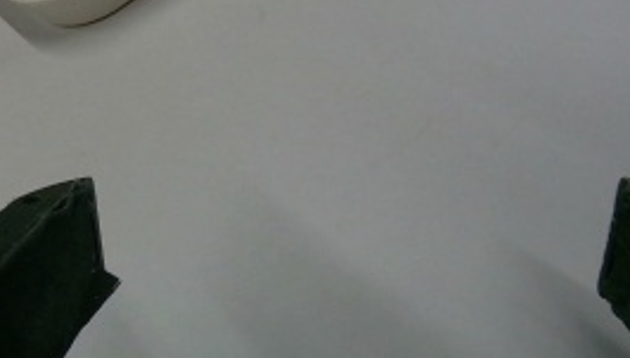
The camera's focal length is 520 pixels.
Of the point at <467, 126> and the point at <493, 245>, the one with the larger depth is the point at <467, 126>.
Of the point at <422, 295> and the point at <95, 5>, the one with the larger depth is the point at <95, 5>.
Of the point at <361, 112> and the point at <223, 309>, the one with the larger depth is the point at <361, 112>.
